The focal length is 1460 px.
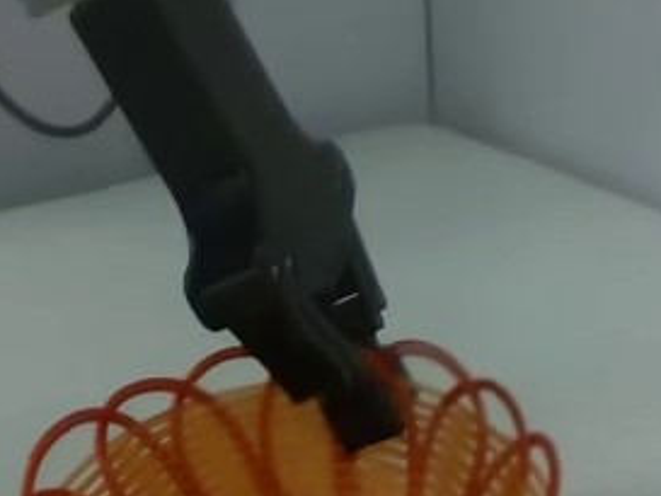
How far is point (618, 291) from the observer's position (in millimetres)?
633

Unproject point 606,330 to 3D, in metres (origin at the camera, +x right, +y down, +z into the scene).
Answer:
(0.111, 0.033, 0.596)

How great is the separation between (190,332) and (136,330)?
0.025 meters

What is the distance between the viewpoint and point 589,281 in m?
0.649

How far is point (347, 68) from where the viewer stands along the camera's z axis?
91.5 centimetres

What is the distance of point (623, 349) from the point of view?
579 mm

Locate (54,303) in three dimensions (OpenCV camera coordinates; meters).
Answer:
(-0.130, 0.026, 0.686)

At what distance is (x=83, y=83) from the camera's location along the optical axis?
2.825ft

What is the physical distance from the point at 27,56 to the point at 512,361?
396mm

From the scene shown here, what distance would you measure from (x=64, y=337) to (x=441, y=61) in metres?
0.363

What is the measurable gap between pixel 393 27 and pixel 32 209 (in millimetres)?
251

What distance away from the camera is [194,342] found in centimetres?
62.5

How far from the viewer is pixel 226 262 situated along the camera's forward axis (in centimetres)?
37.2

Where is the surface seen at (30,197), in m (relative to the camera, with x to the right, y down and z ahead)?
(-0.179, -0.030, 0.872)

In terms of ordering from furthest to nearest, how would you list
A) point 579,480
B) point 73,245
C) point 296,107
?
point 296,107, point 73,245, point 579,480

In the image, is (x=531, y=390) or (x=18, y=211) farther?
(x=18, y=211)

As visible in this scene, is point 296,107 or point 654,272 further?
point 296,107

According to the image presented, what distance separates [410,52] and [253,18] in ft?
0.347

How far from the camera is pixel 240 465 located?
42.5 cm

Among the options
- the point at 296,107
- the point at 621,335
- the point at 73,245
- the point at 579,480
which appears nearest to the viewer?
the point at 579,480

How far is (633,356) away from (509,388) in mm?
53

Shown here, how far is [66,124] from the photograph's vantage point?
0.863m

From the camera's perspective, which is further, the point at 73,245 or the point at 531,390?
the point at 73,245
